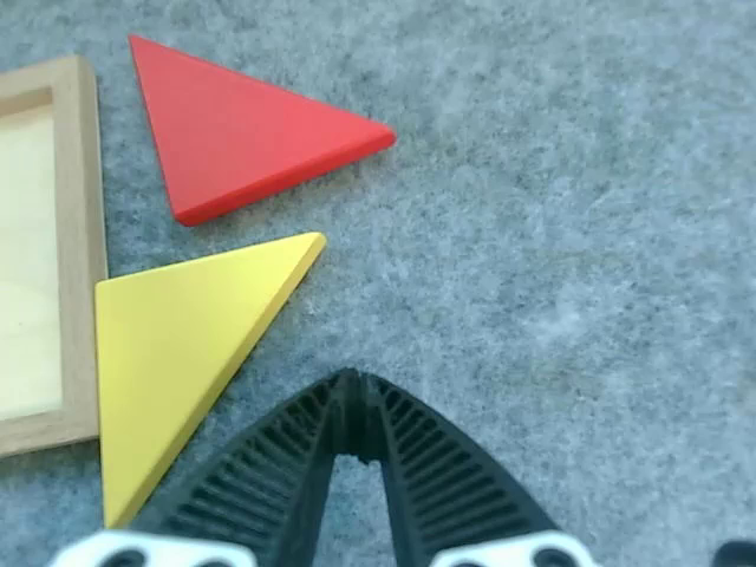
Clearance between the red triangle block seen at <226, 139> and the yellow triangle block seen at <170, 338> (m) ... 0.012 m
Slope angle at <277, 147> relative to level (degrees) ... 2 deg
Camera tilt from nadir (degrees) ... 16 deg
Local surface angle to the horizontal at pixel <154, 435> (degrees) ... 2 deg
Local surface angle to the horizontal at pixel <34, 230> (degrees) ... 1 deg
